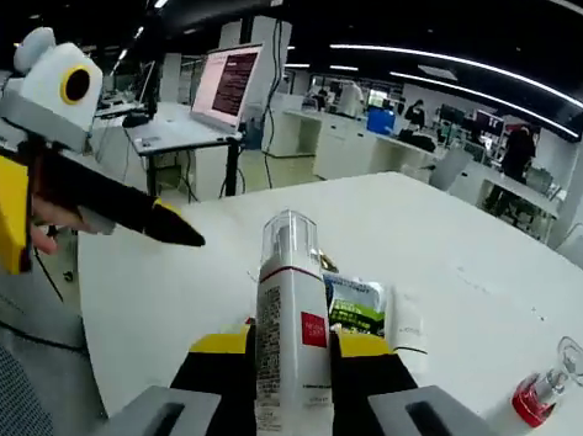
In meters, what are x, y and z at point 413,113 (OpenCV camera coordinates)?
(2.483, -2.129, 4.604)

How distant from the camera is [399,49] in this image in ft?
13.22

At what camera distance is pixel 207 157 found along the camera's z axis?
6.971 feet

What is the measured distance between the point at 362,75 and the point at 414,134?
11.832 ft

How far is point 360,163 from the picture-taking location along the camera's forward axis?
2.69 metres

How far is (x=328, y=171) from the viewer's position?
3074 millimetres

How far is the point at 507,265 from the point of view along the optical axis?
485 millimetres

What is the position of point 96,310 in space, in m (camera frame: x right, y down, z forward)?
(-0.250, 0.119, 0.250)

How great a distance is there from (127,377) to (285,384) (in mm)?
219

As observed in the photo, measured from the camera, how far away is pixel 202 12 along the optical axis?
0.52 meters

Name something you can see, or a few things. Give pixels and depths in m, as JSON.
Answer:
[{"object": "white spray bottle", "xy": [290, 327], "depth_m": 0.101}, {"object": "green sachet", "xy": [355, 304], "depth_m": 0.338}]

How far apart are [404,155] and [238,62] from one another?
2.58 meters

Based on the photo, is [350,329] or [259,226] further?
[259,226]

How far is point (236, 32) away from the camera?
3.84 metres

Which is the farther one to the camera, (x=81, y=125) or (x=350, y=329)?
(x=350, y=329)

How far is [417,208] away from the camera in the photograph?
73.4cm

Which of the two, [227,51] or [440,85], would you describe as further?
[440,85]
